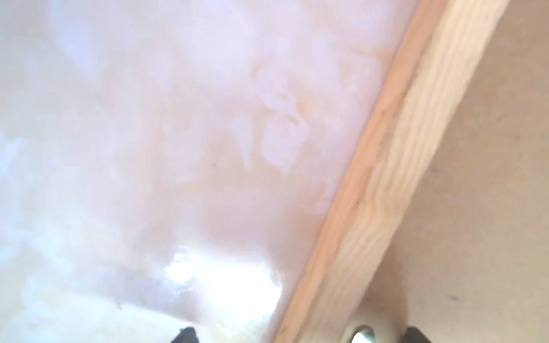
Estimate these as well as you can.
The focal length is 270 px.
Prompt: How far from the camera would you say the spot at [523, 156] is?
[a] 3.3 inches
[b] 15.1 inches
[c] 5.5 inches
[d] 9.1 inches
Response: a

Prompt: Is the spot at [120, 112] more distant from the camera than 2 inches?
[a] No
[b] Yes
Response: b

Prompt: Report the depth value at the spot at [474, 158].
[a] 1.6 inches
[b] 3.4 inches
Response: b

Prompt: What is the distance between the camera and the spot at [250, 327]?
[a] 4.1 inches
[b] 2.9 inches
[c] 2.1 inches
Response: a

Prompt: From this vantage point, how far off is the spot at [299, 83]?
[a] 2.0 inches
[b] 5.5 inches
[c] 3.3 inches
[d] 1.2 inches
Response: c

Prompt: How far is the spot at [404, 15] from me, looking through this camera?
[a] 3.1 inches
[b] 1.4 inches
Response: a

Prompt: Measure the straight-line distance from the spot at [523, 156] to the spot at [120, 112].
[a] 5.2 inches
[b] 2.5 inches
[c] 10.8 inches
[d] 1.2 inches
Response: a

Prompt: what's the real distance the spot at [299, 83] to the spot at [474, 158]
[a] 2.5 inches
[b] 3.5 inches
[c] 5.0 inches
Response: a

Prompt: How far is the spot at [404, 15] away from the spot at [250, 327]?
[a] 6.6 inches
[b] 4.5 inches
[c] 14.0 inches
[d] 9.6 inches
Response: b

